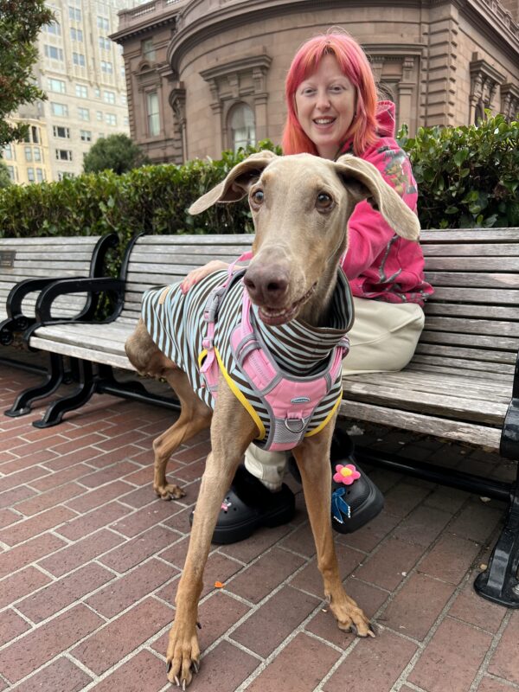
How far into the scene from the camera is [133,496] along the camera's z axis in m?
3.09

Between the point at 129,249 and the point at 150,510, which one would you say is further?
the point at 129,249

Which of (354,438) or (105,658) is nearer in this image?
(105,658)

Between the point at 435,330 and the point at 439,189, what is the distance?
1.10 meters

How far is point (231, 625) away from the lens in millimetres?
2059

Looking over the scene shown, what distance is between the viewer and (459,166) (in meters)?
3.41

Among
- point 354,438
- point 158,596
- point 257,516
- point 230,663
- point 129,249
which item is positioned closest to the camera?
point 230,663

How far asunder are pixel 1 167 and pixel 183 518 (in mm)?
42840

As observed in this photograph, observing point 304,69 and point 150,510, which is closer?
point 304,69

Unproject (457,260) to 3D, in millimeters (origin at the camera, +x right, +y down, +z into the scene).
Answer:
(1139, -491, 3021)

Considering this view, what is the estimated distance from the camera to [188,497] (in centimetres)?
308

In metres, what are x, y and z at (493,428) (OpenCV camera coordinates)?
(0.96, 0.34, 2.14)

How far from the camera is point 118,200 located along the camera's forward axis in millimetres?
5414

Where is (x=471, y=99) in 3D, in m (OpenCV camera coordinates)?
(9.34, -10.86, 23.05)

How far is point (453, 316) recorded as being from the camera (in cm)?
300

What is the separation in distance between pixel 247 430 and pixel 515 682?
1.24 m

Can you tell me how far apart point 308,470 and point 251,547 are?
73cm

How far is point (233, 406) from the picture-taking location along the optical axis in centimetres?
189

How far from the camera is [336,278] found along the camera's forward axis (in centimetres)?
183

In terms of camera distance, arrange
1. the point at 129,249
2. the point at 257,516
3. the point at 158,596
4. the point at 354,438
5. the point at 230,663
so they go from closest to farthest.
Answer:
the point at 230,663, the point at 158,596, the point at 257,516, the point at 354,438, the point at 129,249

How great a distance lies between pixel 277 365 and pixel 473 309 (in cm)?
162

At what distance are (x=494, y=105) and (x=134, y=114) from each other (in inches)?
907

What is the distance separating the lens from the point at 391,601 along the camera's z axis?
2197 millimetres
